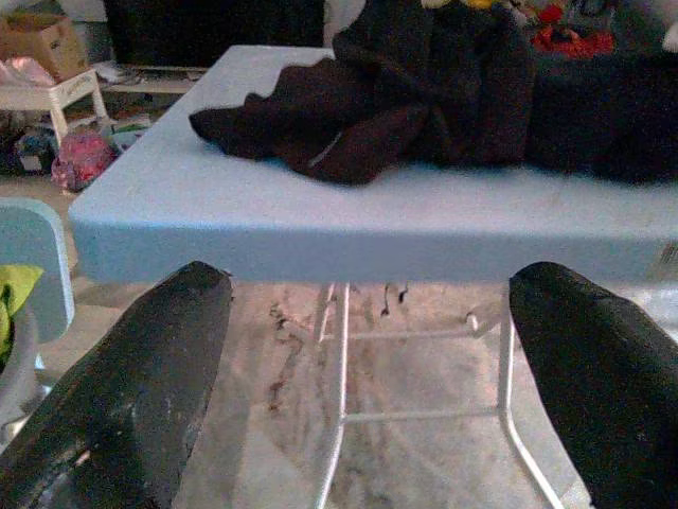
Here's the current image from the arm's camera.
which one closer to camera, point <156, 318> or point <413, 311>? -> Between point <156, 318> and point <413, 311>, the one that comes first in depth is point <156, 318>.
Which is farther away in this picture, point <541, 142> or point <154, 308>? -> Ranking point <541, 142> and point <154, 308> by depth, the farther comes out as point <541, 142>.
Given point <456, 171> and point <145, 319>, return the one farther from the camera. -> Of the pair point <456, 171> and point <145, 319>, the one farther out is point <456, 171>.
